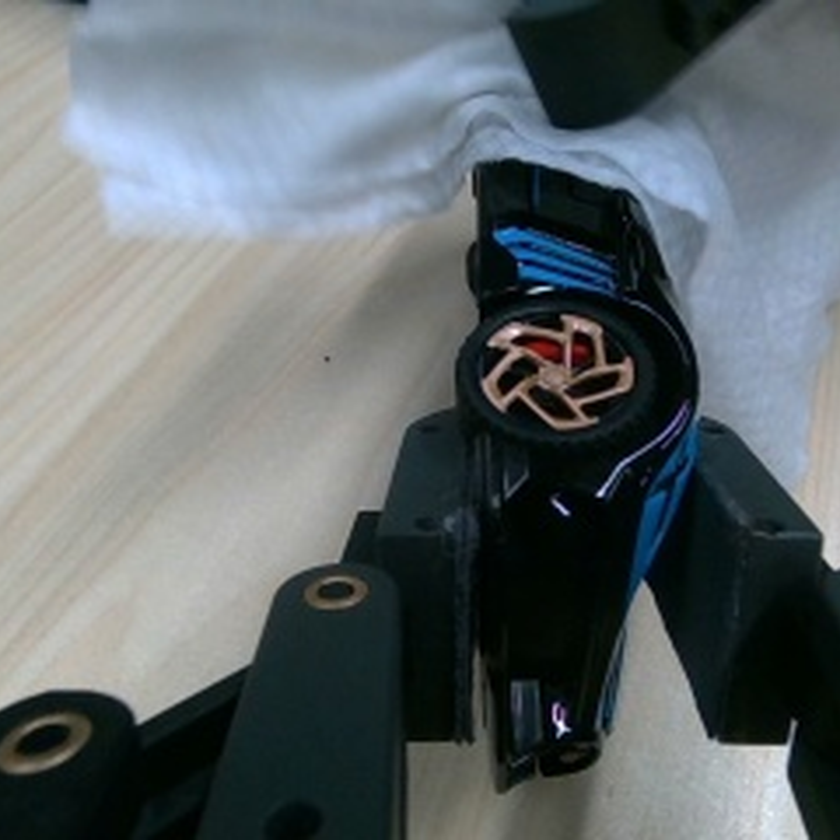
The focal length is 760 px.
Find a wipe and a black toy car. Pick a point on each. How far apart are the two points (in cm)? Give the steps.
Wipe: pixel (278, 117), depth ≈ 10.4 cm
Black toy car: pixel (575, 365), depth ≈ 7.9 cm
Offset in the image plane ≈ 5.3 cm
Depth offset = 10.4 - 7.9 = 2.5 cm
Total distance = √(offset in the image plane² + depth offset²) = √(5.3² + 2.5²) = 5.9 cm
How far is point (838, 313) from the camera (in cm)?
18.7
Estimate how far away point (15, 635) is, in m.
0.130
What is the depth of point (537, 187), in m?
0.090
